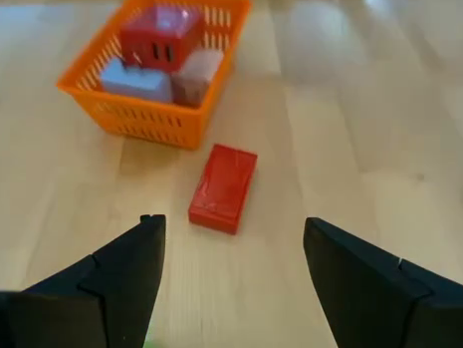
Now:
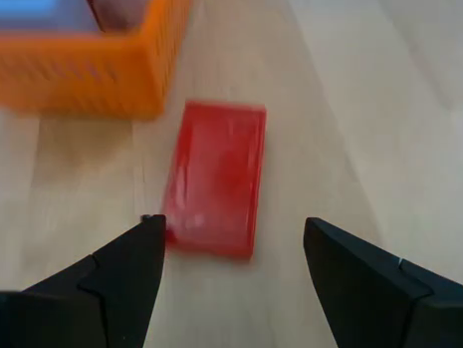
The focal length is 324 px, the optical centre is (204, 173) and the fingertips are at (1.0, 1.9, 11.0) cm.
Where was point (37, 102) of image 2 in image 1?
[128, 129]
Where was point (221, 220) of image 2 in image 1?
[223, 209]
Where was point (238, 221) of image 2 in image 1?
[232, 211]
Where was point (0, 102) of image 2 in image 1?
[106, 126]
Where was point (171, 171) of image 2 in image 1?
[200, 180]
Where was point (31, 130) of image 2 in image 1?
[119, 144]
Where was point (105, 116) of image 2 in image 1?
[164, 143]
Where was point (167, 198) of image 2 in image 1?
[196, 193]
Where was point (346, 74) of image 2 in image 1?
[309, 141]
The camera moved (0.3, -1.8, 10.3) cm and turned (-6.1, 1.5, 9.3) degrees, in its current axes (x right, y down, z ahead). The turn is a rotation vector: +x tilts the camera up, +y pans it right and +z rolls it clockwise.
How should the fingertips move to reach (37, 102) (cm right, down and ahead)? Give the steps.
Match in image 1: (128, 129)
Lens distortion: small
With the camera's turn undone = (128, 129) rotated by (6.1, -1.5, -9.3) degrees = (108, 107)
Shift in x = 108 − 37 = 71 px
Pixels from centre = 108 − 204 = -96 px
Depth = (focal length × move right − pixels from centre × move ahead) / shift = (324 × 0.3 − (-96) × 10.3) / 71 = (97.2 − (-988.8)) / 71 = 1086 / 71 = 15.3 cm
Right of the camera = (x − centre x) × depth / focal length = (37 − 204) × 15.3 / 324 = -7.9 cm
Down from the camera = (y − centre y) × depth / focal length = (102 − 173) × 15.3 / 324 = -3.4 cm
From the fingertips = (right, down, depth) − fingertips = (-7.9, -3.4, 15.3) − (1.0, 1.9, 11.0) = (-8.9, -5.3, 4.3) cm
Would the fingertips close on that exact spot? no
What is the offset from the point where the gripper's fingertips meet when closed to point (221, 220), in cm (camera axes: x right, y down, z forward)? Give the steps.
Match in image 1: (223, 209)
Lens distortion: small
With the camera's turn undone = (223, 209) rotated by (6.1, -1.5, -9.3) degrees = (217, 172)
Shift in y = 172 − 220 = -48 px
Pixels from centre = 172 − 173 = -1 px
Depth = (focal length × move down − pixels from centre × move ahead) / shift = (324 × (-1.8) − (-1) × 10.3) / (-48) = (-583.2 − (-10.3)) / (-48) = -572.9 / (-48) = 11.9 cm
Right of the camera = (x − centre x) × depth / focal length = (221 − 204) × 11.9 / 324 = 0.6 cm
Down from the camera = (y − centre y) × depth / focal length = (220 − 173) × 11.9 / 324 = 1.7 cm
From the fingertips = (right, down, depth) − fingertips = (0.6, 1.7, 11.9) − (1.0, 1.9, 11.0) = (-0.4, -0.2, 0.9) cm
Would the fingertips close on that exact spot? maybe
